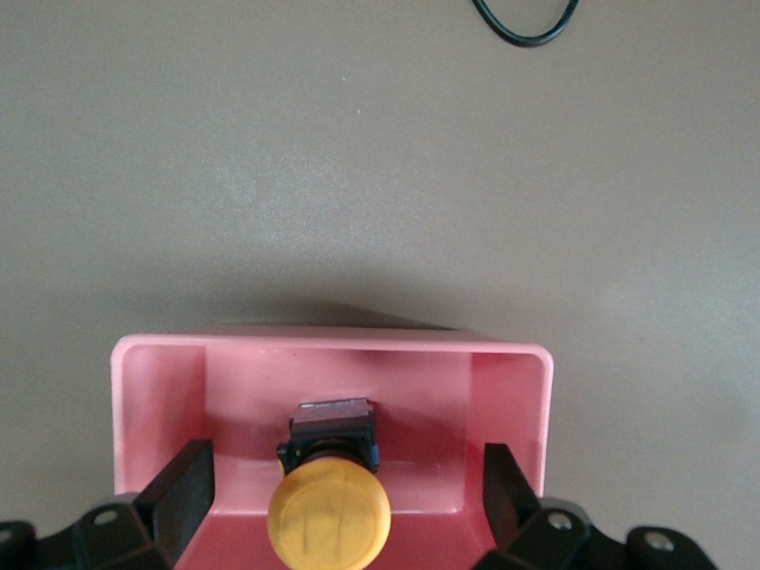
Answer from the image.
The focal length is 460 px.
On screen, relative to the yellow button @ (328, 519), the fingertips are higher.
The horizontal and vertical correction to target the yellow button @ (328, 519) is 0.2 inches left and 0.3 inches down.
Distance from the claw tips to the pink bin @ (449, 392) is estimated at 2.9 inches.
